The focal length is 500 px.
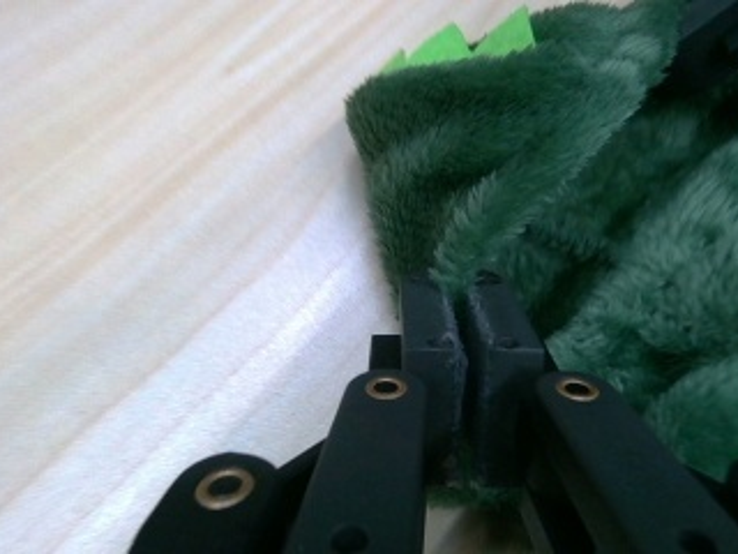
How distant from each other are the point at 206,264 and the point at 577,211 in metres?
0.09

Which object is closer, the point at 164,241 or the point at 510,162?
the point at 510,162

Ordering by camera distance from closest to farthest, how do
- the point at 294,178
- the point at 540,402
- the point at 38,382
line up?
the point at 540,402 < the point at 38,382 < the point at 294,178

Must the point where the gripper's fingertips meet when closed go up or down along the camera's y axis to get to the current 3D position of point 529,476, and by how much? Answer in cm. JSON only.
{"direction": "down", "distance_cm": 2.3}

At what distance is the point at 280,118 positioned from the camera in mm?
156

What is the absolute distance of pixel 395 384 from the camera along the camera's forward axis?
72mm

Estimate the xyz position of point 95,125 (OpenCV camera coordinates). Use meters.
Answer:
(-0.081, -0.045, 0.154)

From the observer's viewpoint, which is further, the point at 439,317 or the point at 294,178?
the point at 294,178

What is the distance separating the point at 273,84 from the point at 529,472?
0.14m

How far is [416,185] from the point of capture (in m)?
0.10

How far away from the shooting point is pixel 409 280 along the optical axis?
3.83 inches

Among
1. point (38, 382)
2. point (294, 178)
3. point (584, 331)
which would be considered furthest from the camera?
point (294, 178)

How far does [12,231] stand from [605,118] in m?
0.15

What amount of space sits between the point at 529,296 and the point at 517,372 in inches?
1.45

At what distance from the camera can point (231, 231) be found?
139mm

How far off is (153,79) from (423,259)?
0.378 ft

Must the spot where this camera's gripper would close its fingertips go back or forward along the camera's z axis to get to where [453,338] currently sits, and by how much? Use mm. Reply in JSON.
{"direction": "back", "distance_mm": 34}

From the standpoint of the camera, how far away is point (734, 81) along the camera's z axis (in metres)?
0.13

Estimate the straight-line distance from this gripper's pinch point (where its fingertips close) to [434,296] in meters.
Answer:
0.02

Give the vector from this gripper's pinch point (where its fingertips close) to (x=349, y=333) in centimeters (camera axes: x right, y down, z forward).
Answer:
(-2.3, 0.7, 1.4)

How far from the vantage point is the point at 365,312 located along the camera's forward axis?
0.13 metres

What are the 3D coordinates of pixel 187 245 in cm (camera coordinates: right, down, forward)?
(-4.8, -0.8, 13.7)

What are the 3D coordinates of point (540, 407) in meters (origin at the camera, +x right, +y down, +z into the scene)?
(0.023, 0.018, 0.067)

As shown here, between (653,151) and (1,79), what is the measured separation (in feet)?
0.63

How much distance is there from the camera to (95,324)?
0.13 m

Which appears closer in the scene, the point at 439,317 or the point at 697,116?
the point at 439,317

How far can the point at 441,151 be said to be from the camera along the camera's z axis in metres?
0.10
